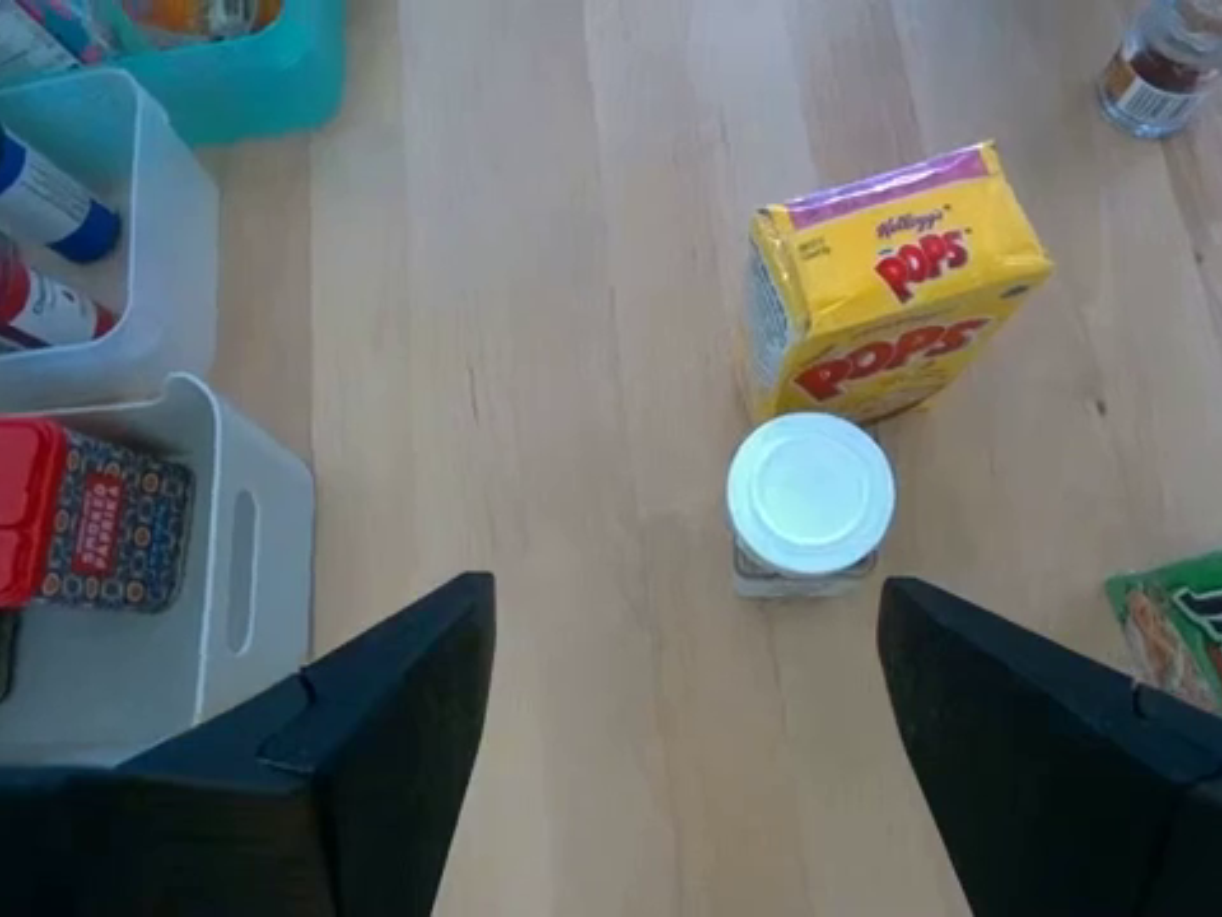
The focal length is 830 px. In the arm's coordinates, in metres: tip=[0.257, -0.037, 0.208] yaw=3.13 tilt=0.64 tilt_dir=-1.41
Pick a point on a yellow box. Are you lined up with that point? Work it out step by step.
Yellow box: at (897, 266)
Spot straight below the gripper: (710, 675)
Error right in the picture ≈ 0.055 m
Error up in the picture ≈ 0.098 m
Picture right, in the arm's axes = (cos(yaw), sin(yaw)) = (cos(3.13), sin(3.13)) = (-1.000, 0.012)
Picture up, in the arm's axes = (-sin(yaw), cos(yaw)) = (-0.012, -1.000)
Move = error right · picture right + error up · picture up = 0.055 · (-1.000, 0.012) + 0.098 · (-0.012, -1.000) = (-0.056, -0.097) m
Target = tip + move = (0.257, -0.037) + (-0.056, -0.097) = (0.201, -0.134) m
Distance to move = √((-0.056)² + (-0.097)²) = 0.112 m
Lined up (within 0.02 m)? 0.112 ≥ 0.02, so no
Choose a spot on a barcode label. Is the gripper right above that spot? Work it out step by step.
Barcode label: at (1146, 103)
Spot straight below the gripper: (710, 675)
Error right in the picture ≈ 0.183 m
Error up in the picture ≈ 0.220 m
Picture right, in the arm's axes = (cos(yaw), sin(yaw)) = (cos(3.13), sin(3.13)) = (-1.000, 0.012)
Picture up, in the arm's axes = (-sin(yaw), cos(yaw)) = (-0.012, -1.000)
Move = error right · picture right + error up · picture up = 0.183 · (-1.000, 0.012) + 0.220 · (-0.012, -1.000) = (-0.186, -0.218) m
Target = tip + move = (0.257, -0.037) + (-0.186, -0.218) = (0.071, -0.255) m
Distance to move = √((-0.186)² + (-0.218)²) = 0.287 m
Lined up (within 0.02 m)? 0.287 ≥ 0.02, so no
